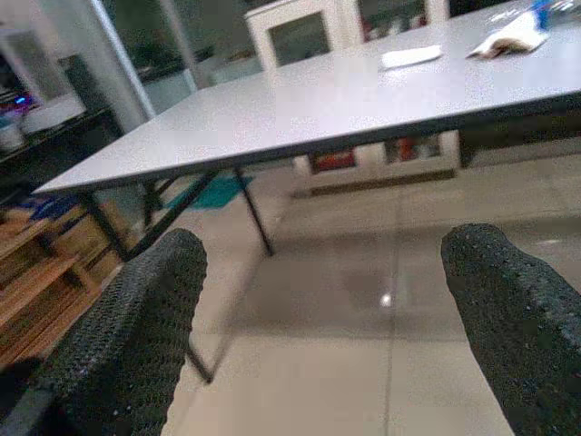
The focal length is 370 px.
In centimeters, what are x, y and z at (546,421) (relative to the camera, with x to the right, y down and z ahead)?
(4.3, 3.4, 6.3)

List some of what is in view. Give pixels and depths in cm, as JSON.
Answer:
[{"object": "scrap", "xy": [410, 57], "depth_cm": 66.3}]

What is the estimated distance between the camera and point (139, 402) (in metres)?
0.065

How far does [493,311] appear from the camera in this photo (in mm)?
76

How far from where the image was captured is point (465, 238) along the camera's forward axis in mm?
89

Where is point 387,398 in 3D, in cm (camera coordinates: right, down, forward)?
(22.4, 42.8, 87.9)

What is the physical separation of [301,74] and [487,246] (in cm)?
87.3

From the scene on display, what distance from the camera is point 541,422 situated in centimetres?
6.4

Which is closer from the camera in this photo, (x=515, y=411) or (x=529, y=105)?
(x=515, y=411)

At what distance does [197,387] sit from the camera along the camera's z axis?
1072mm

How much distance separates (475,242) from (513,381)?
0.029 m

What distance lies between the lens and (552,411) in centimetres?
6.1

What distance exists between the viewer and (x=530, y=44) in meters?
0.521

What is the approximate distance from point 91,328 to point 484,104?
0.454m

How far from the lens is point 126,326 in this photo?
0.204ft

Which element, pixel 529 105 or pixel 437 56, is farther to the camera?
pixel 437 56

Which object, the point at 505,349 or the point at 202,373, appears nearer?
the point at 505,349

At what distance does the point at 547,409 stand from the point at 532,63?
1.805ft
